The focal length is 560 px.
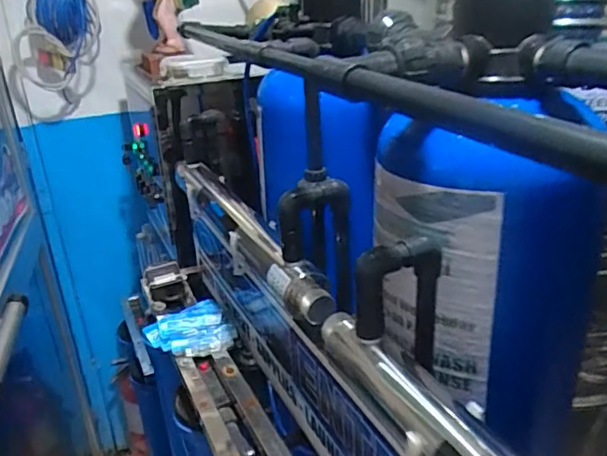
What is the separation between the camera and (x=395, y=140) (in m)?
0.609

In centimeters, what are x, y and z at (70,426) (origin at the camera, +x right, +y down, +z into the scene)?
(-74.9, 63.8, 179.6)

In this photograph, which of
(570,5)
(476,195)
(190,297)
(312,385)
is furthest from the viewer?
(570,5)

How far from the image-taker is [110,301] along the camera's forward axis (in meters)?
1.693

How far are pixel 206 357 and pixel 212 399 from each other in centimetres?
8.2

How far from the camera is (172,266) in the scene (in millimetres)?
1108

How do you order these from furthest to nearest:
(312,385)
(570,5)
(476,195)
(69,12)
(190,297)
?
(69,12) > (570,5) > (190,297) > (312,385) > (476,195)

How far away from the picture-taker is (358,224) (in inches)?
40.28

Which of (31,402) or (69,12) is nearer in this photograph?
(69,12)

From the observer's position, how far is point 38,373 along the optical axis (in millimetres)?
1724

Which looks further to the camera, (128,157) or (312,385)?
(128,157)

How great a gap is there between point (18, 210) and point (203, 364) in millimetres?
776

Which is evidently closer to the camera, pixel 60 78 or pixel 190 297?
pixel 190 297

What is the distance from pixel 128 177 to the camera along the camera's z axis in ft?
5.017

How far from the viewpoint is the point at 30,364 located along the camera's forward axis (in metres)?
1.717

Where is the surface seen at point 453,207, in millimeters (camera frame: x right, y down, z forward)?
(145, -20, 540)

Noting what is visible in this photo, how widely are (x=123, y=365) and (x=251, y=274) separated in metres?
1.067

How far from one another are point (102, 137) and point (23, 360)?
0.751 meters

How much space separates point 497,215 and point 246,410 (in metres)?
0.486

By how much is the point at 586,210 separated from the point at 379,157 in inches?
8.81

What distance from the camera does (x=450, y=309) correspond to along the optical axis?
1.903 ft

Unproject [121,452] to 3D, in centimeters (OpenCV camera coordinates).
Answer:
(-64.4, 79.1, 197.9)

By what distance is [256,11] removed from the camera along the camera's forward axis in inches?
40.86
